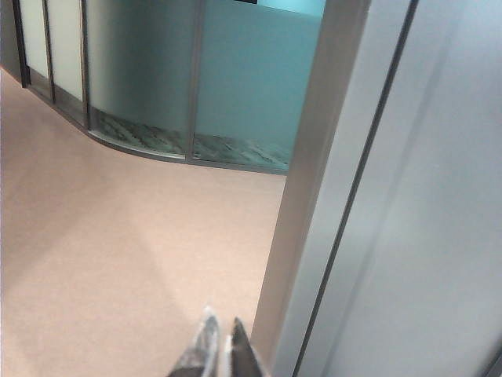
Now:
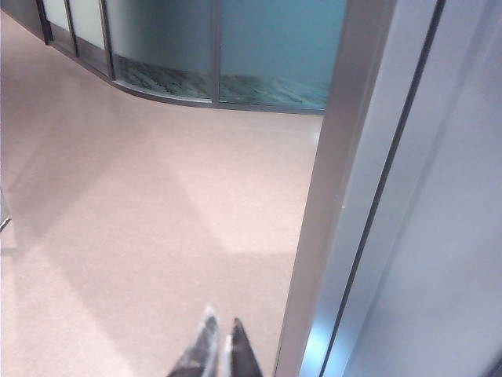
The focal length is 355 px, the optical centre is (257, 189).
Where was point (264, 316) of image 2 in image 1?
out of view
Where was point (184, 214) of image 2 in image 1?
[149, 278]
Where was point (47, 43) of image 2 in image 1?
[24, 86]
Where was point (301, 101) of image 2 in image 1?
[271, 160]
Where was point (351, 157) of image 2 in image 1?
[274, 353]
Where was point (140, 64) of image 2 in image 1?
[116, 117]
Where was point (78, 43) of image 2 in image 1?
[55, 91]
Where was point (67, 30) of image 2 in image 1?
[46, 77]
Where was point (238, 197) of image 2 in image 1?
[203, 260]
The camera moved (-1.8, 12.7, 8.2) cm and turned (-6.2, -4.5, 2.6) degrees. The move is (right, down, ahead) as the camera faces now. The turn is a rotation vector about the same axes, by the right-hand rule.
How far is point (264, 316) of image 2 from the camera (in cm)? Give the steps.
Same point in image 1: out of view, so can't triangulate
Depth ≈ 114.6 cm
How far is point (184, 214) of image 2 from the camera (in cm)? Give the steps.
Same point in image 1: (149, 278)
Lens distortion: small
With the camera's turn undone = (149, 278) rotated by (6.2, 4.5, -2.6) degrees = (184, 241)
Parallax in y = 241 − 214 = 27 px
Pixels from centre = 241 − 189 = 52 px
Depth = (focal length × move down − pixels from centre × move ahead) / parallax = (355 × 12.7 − 52 × 8.2) / 27 = (4508.5 − 426.4) / 27 = 4082.1 / 27 = 151.2 cm
